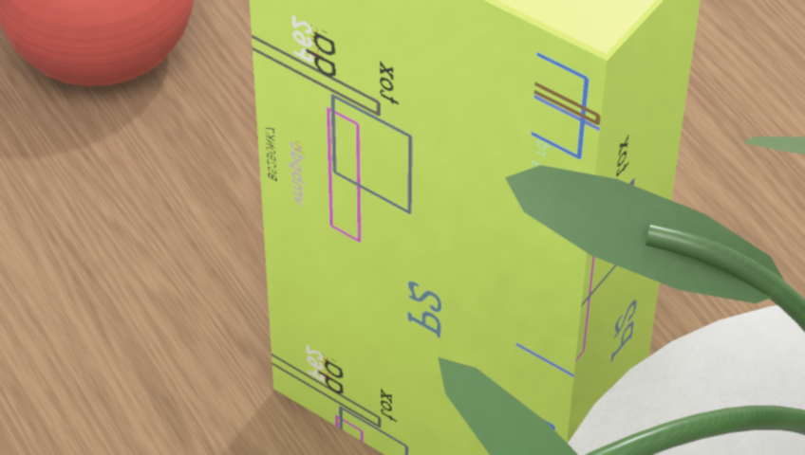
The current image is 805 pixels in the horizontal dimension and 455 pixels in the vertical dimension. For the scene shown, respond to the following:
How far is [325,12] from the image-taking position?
0.48 m

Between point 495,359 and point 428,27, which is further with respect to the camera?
point 495,359

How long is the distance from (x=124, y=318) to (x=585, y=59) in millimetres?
221

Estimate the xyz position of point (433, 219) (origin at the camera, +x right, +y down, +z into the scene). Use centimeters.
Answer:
(0.7, -0.2, 51.0)

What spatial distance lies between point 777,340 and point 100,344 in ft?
0.72

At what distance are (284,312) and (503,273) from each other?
0.09 meters

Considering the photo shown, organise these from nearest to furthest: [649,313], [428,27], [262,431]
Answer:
[428,27] → [649,313] → [262,431]

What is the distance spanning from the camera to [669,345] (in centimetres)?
46.6

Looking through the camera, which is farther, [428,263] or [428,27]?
[428,263]

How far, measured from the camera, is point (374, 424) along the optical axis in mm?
587

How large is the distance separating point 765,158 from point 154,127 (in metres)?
0.18

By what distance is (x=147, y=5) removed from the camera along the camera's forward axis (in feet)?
2.13

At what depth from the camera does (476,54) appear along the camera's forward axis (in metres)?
0.46

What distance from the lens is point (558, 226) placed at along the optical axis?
374mm

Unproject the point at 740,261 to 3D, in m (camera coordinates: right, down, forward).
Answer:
(0.056, 0.006, 0.374)

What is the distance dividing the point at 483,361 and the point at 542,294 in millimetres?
39

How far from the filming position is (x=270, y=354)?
2.022 ft

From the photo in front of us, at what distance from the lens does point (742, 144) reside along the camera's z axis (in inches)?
26.33

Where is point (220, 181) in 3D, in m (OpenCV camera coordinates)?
(-0.053, -0.013, 0.658)

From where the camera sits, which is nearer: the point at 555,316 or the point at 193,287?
the point at 555,316

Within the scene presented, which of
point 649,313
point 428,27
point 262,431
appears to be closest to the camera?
point 428,27

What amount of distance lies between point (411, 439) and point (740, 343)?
136 mm

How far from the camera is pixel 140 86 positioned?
0.68 metres
